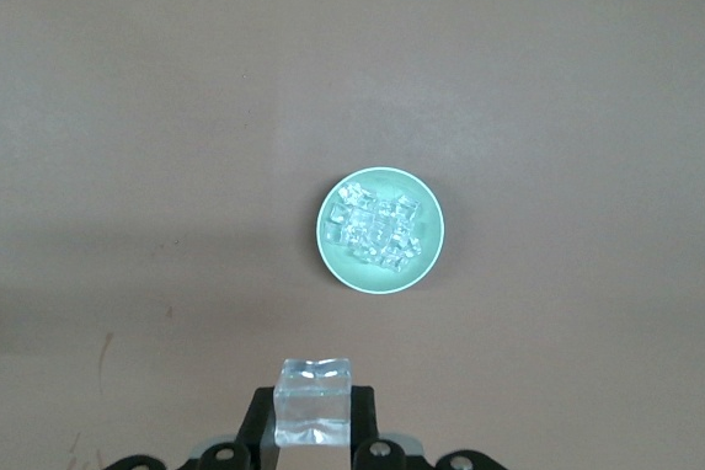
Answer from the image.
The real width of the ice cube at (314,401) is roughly 23 millimetres.
